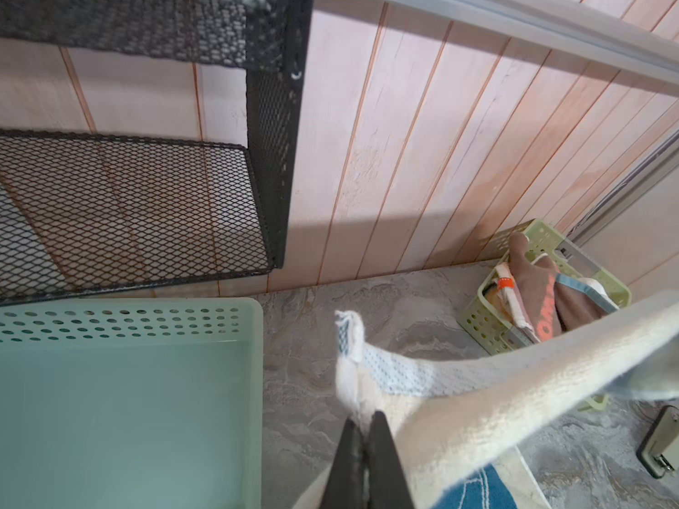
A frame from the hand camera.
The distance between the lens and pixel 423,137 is 0.350 metres.
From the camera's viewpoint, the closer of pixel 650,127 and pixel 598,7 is pixel 598,7.
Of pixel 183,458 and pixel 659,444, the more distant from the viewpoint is pixel 659,444.
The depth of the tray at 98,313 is 0.328 metres.
